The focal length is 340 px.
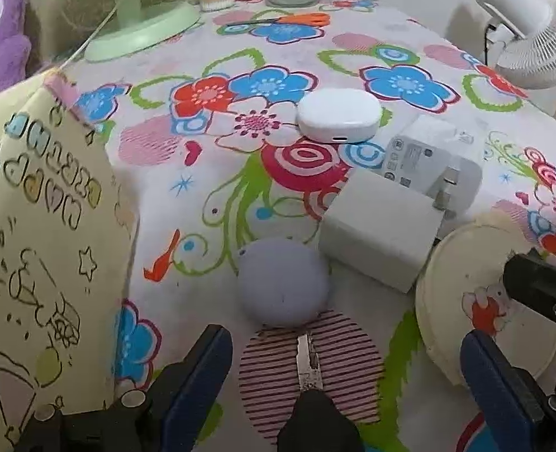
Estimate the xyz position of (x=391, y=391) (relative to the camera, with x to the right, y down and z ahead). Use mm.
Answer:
(42, 64, 116)

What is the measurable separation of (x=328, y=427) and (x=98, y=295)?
0.336ft

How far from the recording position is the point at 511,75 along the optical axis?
535mm

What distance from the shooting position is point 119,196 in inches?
6.25

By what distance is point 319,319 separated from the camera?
0.454ft

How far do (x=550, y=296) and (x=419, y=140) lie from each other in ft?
0.294

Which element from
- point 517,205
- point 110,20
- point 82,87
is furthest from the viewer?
point 110,20

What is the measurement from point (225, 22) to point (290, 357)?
1.361 feet

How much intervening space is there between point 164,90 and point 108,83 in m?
0.094

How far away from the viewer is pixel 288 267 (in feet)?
0.468

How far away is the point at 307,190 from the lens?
7.26 inches

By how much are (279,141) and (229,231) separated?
74 millimetres

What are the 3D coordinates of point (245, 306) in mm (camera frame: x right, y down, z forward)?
(-14, 33, 139)

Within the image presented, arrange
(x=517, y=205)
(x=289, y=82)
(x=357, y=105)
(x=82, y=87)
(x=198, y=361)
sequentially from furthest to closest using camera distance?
(x=82, y=87) → (x=289, y=82) → (x=357, y=105) → (x=517, y=205) → (x=198, y=361)

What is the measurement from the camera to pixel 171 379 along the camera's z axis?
0.086m

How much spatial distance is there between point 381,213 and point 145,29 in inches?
15.57

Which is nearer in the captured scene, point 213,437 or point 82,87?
point 213,437

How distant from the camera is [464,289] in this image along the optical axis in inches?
4.57

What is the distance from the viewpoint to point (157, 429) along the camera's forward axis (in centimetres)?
6.7

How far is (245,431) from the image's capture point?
0.371 ft

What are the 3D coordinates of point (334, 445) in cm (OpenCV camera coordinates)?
(1.7, 7.7, 10.2)
